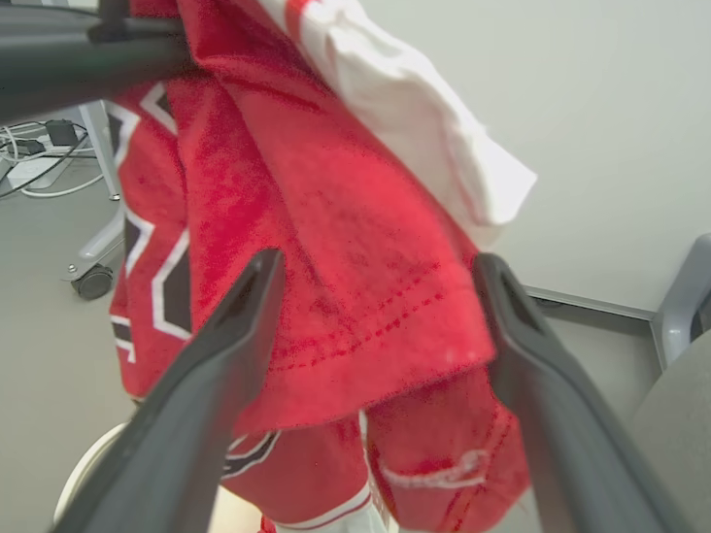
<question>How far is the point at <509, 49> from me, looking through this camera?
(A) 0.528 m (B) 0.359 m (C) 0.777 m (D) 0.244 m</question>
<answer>(A) 0.528 m</answer>
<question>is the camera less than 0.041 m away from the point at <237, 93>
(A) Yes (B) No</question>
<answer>(B) No</answer>
